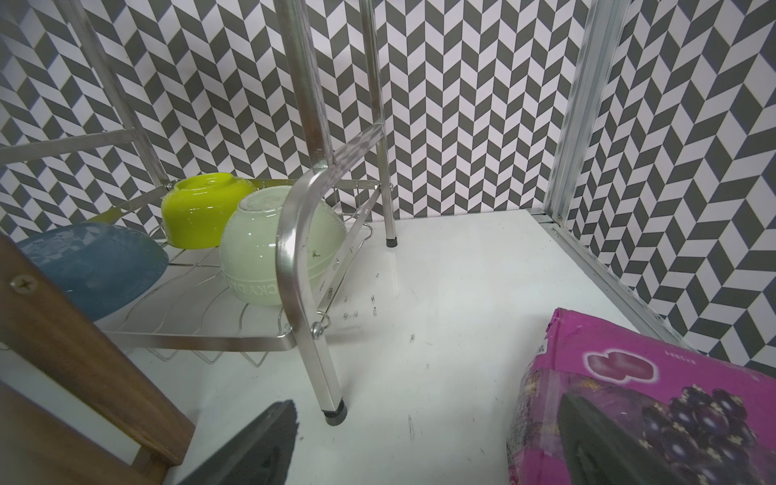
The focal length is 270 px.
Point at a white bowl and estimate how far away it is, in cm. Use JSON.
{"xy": [251, 226], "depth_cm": 20.8}
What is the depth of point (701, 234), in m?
0.287
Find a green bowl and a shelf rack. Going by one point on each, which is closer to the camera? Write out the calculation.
Green bowl: at (200, 203), depth ≈ 28.2 cm
Shelf rack: at (305, 302), depth ≈ 14.8 cm
Compare the depths: 14.8 < 28.2
Closer to the camera: shelf rack
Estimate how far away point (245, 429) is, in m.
0.073
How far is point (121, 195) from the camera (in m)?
0.419
